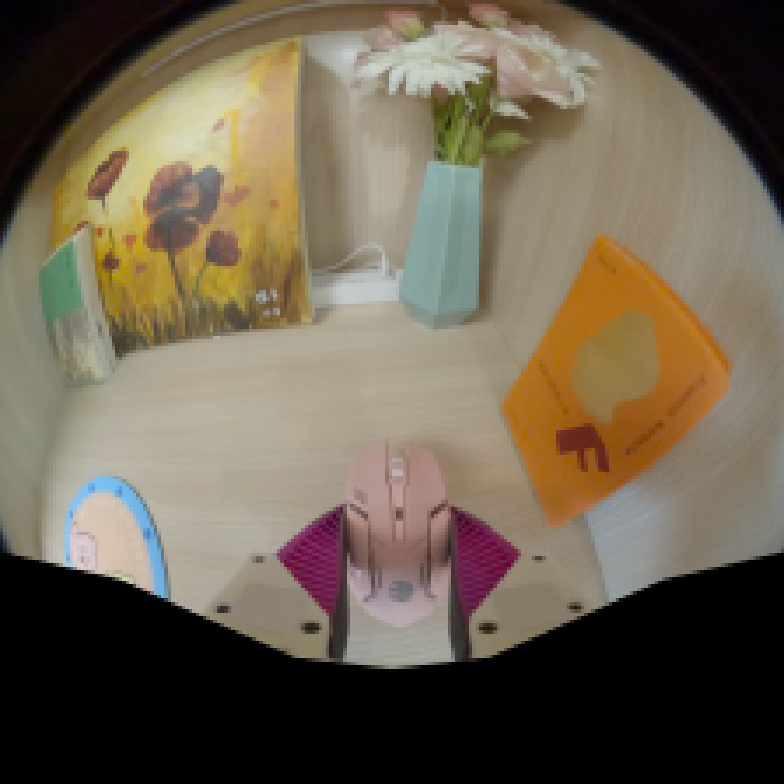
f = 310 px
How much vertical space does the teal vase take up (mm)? about 191 millimeters
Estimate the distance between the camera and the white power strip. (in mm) about 380 millimeters
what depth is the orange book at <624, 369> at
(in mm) about 144 millimeters
